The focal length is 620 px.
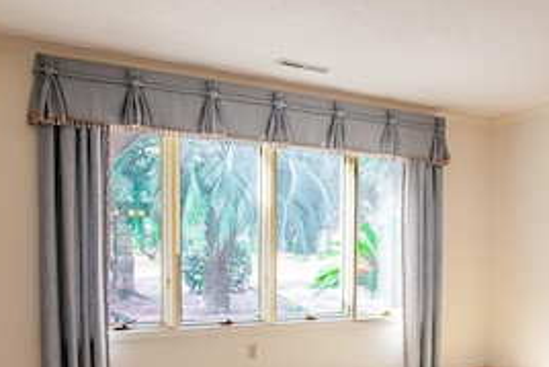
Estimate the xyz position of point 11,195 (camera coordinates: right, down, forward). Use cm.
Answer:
(-167, 12, 452)

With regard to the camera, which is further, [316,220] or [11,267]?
[316,220]

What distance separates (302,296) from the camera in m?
5.31

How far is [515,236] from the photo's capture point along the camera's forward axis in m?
5.59

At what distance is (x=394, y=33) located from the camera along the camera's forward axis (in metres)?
3.85

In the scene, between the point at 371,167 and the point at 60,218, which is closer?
the point at 60,218

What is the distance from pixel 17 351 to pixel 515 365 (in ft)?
13.6

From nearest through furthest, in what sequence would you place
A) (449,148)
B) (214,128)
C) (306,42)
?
(306,42) → (214,128) → (449,148)

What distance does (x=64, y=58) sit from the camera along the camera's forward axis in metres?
4.65

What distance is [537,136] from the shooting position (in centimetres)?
543

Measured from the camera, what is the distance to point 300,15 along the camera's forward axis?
3696 millimetres

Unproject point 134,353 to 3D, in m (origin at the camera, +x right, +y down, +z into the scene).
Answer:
(-1.00, 1.26, 4.69)

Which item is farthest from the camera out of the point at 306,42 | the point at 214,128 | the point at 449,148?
the point at 449,148

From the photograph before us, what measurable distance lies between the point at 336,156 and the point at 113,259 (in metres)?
2.01

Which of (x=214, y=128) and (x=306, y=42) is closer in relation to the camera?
(x=306, y=42)

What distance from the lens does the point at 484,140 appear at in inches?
237

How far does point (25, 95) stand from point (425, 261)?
131 inches

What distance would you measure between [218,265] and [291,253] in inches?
25.0

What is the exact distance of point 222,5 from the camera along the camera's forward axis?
3.65m

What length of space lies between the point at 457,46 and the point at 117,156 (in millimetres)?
2525

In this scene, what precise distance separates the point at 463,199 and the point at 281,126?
2.00 metres

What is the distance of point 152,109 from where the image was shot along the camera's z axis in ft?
15.7

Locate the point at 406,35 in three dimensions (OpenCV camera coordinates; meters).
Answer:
(0.82, -0.89, 3.86)
